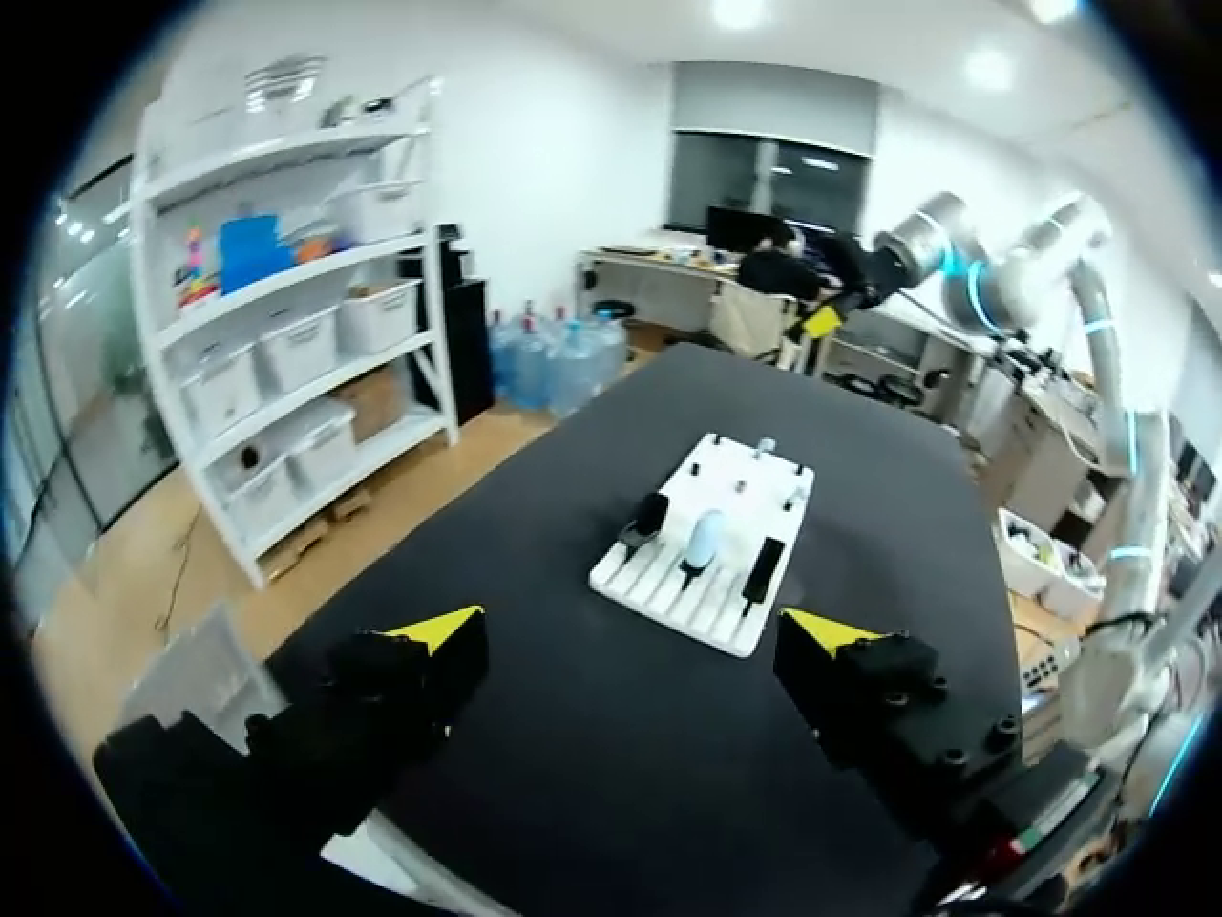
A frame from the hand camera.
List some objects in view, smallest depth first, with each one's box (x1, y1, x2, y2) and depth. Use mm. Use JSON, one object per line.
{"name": "white plastic tray", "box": [588, 434, 813, 657], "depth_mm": 455}
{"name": "white plastic bin", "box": [328, 181, 418, 245], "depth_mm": 977}
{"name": "white plastic bin", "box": [281, 397, 357, 491], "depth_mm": 1149}
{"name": "white plastic bin", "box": [342, 279, 422, 353], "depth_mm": 1200}
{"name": "brown cardboard box", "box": [334, 367, 407, 443], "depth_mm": 1462}
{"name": "white storage shelf", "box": [246, 405, 445, 556], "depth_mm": 1637}
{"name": "large blue water bottle", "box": [550, 321, 601, 418], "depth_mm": 1821}
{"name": "office chair", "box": [710, 281, 800, 359], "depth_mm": 1864}
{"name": "large blue water bottle", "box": [510, 315, 550, 411], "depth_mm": 1887}
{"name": "large blue water bottle", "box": [489, 309, 519, 397], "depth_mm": 1929}
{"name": "large blue water bottle", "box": [592, 311, 628, 390], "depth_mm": 1957}
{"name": "black computer monitor", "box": [706, 206, 781, 254], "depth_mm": 2370}

